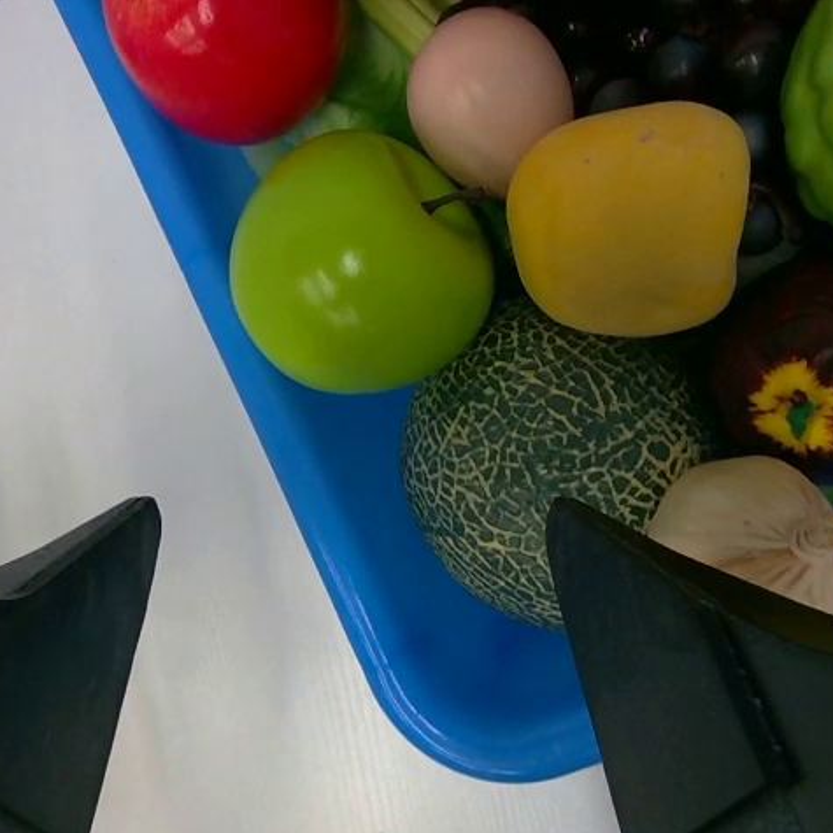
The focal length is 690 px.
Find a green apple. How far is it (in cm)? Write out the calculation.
Pixel: (351, 260)
Opposite edges: (285, 156), (424, 377)
Size in pixels = √((424 - 285)² + (377 - 156)²) = 261 px
Real size ≈ 7.8 cm
Depth = focal length · real size / size in pixels = 690 · 7.8 / 261 = 20.6 cm
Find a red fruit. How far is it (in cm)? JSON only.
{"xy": [228, 49], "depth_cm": 20.6}
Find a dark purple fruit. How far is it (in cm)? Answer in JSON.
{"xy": [816, 374], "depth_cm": 16.3}
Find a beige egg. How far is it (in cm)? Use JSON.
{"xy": [488, 93], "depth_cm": 19.5}
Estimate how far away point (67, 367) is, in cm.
40.7
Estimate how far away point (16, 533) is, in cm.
41.8
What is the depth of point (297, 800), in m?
0.352
